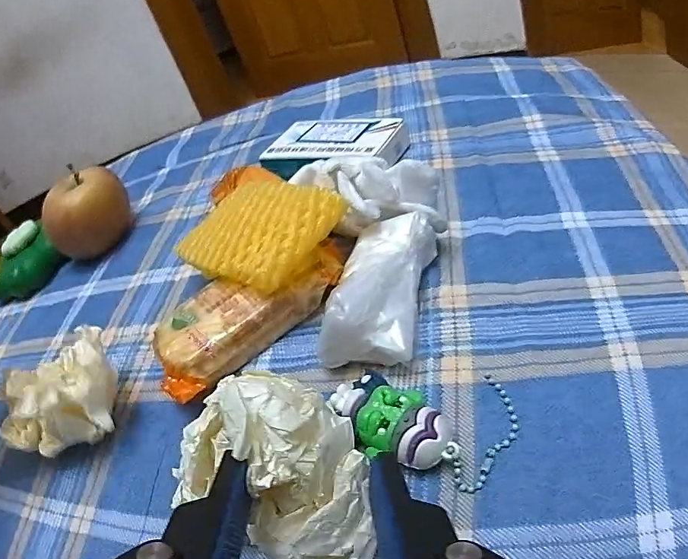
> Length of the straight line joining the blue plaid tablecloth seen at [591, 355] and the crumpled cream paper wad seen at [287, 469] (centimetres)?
12.0 centimetres
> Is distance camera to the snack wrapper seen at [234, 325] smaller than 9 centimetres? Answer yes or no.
no
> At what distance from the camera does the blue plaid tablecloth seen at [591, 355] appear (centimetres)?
15.8 centimetres
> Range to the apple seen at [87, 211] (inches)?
11.3 inches
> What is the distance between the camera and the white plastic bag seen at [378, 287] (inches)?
6.9 inches
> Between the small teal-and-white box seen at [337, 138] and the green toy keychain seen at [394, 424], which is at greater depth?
the small teal-and-white box
